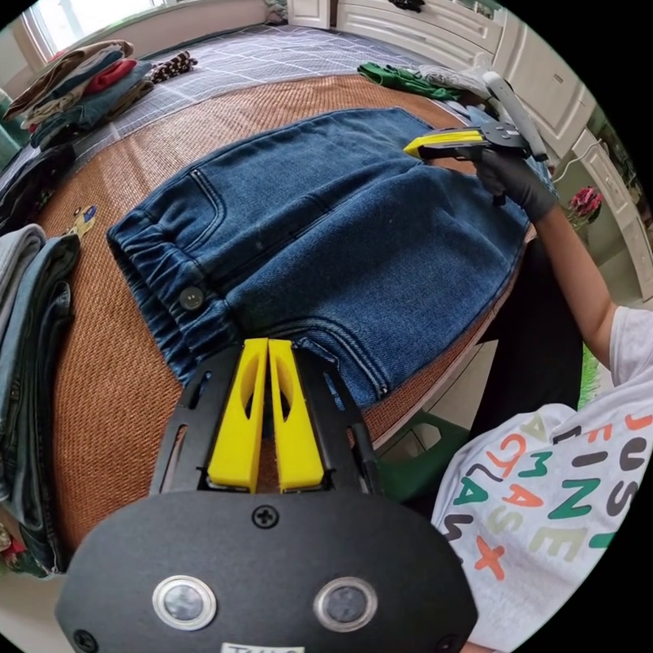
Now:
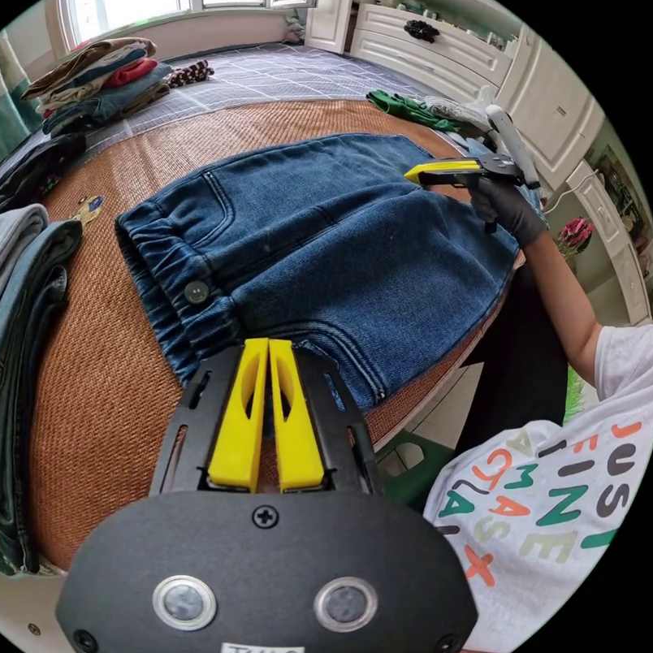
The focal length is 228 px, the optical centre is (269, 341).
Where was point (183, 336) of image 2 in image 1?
[182, 343]
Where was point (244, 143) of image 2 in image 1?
[232, 132]
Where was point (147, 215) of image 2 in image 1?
[137, 224]
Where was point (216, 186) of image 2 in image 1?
[204, 183]
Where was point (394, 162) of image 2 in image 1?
[391, 137]
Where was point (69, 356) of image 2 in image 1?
[80, 369]
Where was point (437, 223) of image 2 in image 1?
[440, 201]
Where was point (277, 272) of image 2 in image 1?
[270, 271]
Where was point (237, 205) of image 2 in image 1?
[228, 200]
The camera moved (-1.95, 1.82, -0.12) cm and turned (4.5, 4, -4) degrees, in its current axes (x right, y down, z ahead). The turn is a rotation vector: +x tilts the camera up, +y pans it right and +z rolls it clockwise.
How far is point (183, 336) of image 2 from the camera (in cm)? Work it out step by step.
Match in image 1: (182, 343)
Lens distortion: small
Corrected for the turn = (182, 343) rotated by (-4.5, -4, 4) degrees = (162, 354)
Disparity in x = 162 - 183 = -21 px
Pixels from centre = 162 - 269 = -107 px
Depth = (focal length · move right - pixels from centre · move ahead) / disparity = (228 · (-1.95) - (-107) · (-0.12)) / (-21) = (-444.6 - 12.84) / (-21) = -457.44 / (-21) = 21.8 cm
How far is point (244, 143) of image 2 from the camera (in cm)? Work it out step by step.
Match in image 1: (232, 132)
Lens distortion: too large to triangulate
Estimated depth ≈ 40.0 cm
